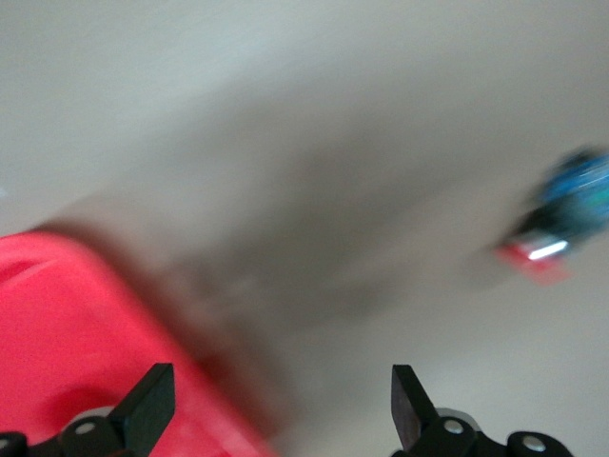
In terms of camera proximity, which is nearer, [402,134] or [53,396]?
[402,134]

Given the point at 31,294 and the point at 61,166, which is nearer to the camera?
the point at 61,166

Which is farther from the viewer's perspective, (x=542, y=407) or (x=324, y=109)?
(x=542, y=407)

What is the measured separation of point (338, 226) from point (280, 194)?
41 mm

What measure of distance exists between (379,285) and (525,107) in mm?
139

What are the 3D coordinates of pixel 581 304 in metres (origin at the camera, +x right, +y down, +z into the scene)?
(0.206, 0.054, 0.274)

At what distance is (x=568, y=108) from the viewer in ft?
0.708

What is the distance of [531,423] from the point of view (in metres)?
0.315

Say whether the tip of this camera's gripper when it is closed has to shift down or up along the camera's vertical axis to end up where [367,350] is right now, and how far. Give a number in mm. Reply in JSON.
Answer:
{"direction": "down", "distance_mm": 24}

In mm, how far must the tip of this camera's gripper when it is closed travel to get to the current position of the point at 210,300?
92

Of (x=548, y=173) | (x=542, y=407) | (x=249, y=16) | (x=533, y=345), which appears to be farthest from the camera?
(x=542, y=407)

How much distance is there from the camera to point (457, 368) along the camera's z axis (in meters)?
0.285

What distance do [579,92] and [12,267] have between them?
33.9 cm

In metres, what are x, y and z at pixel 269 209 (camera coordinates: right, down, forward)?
(-0.022, -0.013, 0.220)

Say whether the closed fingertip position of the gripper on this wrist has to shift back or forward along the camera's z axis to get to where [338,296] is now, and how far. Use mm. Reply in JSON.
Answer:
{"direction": "forward", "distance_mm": 84}

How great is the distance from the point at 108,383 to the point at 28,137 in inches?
6.35

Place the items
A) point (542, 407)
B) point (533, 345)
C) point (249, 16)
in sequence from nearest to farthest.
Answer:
point (249, 16) → point (533, 345) → point (542, 407)

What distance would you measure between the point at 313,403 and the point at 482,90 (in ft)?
0.798

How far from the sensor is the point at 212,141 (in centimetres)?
20.1

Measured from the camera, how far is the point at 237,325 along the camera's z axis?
9.75 inches

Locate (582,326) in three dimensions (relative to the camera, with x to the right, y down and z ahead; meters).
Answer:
(0.213, 0.072, 0.282)

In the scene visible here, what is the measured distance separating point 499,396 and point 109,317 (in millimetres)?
301

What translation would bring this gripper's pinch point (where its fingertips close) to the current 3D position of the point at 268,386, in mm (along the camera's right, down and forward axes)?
(-18, 51, 107)

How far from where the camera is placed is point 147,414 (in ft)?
0.412

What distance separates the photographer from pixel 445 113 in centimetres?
20.9

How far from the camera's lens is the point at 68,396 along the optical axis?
24.5 centimetres

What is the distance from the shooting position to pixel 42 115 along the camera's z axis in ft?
0.614
